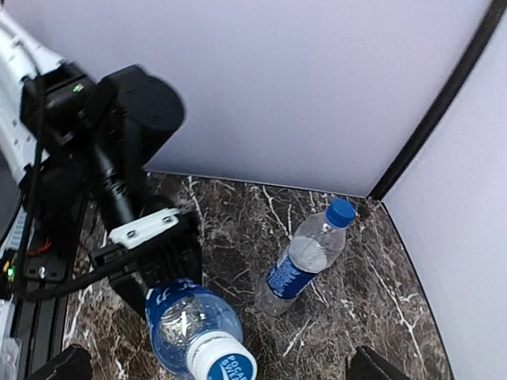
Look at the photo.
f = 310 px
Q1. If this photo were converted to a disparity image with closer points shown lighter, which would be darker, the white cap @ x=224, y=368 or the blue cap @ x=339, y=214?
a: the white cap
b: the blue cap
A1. b: the blue cap

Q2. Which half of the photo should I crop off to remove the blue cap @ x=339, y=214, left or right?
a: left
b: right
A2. b: right

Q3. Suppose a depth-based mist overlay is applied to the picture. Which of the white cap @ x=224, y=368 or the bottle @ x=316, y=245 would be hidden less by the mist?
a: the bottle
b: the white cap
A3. b: the white cap

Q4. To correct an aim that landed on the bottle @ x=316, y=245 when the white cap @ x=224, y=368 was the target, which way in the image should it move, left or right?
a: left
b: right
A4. a: left

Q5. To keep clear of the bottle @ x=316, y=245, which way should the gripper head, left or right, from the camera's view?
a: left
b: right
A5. a: left

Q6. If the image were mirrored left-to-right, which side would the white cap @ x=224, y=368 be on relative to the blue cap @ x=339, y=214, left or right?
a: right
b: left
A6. a: right

